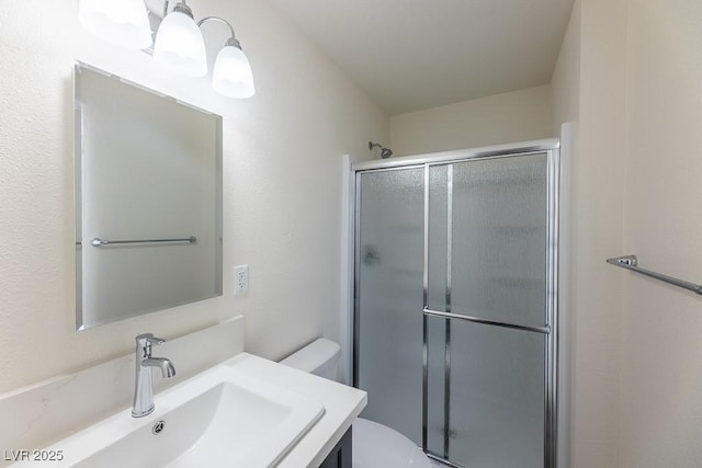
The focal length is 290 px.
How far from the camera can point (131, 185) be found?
831mm

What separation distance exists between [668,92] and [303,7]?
1.36 meters

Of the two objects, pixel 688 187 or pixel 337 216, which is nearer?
pixel 688 187

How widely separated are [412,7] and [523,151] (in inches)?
33.8

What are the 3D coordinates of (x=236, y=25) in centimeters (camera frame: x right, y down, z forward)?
(-44, -80, 110)

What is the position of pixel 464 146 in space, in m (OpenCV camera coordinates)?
(0.91, -0.70, 2.29)

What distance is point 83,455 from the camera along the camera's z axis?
607mm

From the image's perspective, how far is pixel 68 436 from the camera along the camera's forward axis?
67cm

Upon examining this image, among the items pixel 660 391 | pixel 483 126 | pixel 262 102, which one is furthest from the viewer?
pixel 483 126

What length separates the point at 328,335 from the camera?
67.8 inches

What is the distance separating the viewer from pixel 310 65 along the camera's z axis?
1.53 metres

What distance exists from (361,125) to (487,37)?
0.90 m

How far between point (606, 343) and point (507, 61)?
5.18 feet

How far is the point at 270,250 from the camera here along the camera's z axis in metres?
1.29

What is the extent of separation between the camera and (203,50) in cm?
84

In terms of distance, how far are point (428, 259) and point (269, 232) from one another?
3.10 ft

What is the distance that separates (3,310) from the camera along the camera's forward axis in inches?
23.7

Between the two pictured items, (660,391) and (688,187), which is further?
(660,391)

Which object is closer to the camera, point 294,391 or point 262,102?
point 294,391

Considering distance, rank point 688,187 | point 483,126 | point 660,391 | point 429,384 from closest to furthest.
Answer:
point 688,187 → point 660,391 → point 429,384 → point 483,126

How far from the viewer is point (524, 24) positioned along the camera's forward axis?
138 cm

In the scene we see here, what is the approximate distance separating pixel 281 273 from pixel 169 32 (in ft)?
3.10

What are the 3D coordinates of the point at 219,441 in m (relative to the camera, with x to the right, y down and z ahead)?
(-0.38, 0.60, 0.82)
